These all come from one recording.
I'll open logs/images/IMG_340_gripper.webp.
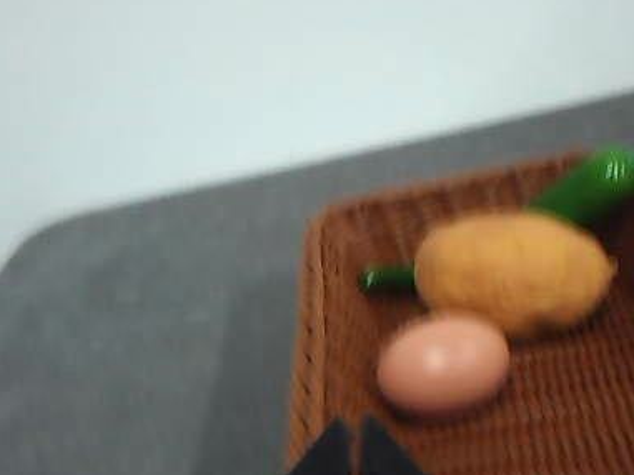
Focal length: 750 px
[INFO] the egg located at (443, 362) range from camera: 12.5 inches
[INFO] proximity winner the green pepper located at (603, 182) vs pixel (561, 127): The green pepper located at (603, 182)
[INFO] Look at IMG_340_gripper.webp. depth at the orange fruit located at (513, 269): 13.5 inches
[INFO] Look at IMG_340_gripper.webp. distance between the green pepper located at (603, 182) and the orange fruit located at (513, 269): 3.4 inches
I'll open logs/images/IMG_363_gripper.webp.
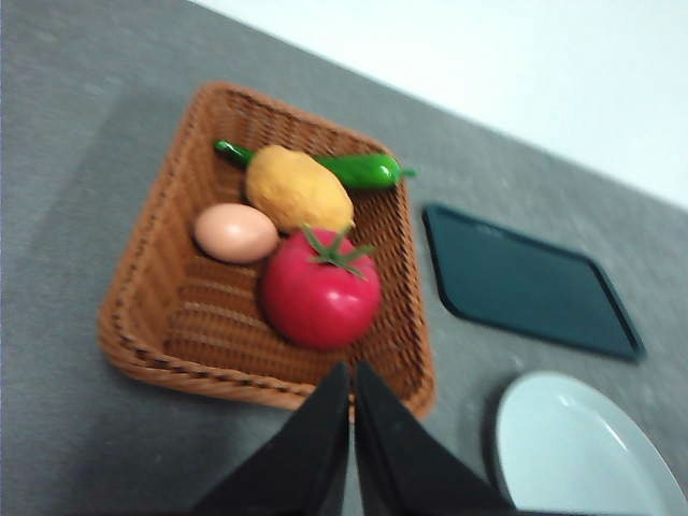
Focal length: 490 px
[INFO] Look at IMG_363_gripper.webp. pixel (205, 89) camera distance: 16.2 inches
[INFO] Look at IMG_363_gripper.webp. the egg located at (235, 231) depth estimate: 13.5 inches
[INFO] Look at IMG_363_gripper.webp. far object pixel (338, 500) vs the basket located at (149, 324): The basket located at (149, 324)
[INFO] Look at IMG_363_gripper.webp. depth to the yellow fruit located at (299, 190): 14.7 inches
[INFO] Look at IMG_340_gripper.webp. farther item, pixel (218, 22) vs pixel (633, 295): Pixel (218, 22)
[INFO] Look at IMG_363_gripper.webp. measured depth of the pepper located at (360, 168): 17.1 inches
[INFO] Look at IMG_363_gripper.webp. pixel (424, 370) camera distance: 12.0 inches
